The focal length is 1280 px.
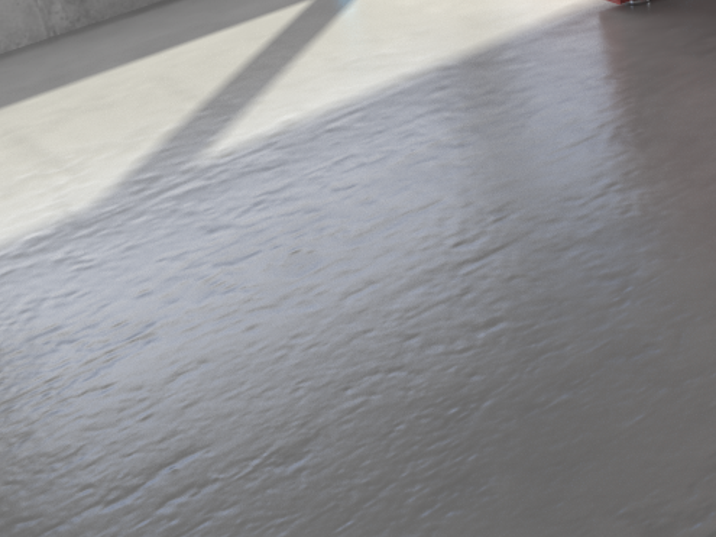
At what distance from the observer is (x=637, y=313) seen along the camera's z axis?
307 centimetres

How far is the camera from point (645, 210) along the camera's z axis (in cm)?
352

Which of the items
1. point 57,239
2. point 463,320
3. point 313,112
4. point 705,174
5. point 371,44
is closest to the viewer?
point 463,320

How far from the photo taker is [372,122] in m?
4.51

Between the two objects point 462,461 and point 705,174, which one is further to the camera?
point 705,174

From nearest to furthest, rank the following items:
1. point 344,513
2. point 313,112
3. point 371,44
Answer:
point 344,513
point 313,112
point 371,44

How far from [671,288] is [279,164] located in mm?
1633

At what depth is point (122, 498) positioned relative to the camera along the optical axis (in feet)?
9.35

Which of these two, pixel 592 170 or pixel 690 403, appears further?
pixel 592 170

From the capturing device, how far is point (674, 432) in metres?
2.64

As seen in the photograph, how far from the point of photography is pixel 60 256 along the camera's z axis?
13.2ft

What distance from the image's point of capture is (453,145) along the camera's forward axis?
4188 millimetres

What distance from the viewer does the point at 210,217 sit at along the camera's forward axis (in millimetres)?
4053

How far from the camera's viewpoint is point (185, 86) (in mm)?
5251

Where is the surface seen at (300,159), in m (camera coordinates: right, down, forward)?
(-0.19, -0.36, 4.33)

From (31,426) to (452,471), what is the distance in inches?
42.9

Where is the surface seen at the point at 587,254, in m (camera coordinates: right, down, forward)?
(0.61, -0.04, 3.37)

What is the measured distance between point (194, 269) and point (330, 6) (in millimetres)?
2484

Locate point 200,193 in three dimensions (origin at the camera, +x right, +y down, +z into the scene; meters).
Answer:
(-0.51, -0.25, 4.24)

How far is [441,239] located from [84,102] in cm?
224

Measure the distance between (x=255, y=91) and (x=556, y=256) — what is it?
1991mm

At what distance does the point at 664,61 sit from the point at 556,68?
1.31ft

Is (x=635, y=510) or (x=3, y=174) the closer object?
(x=635, y=510)
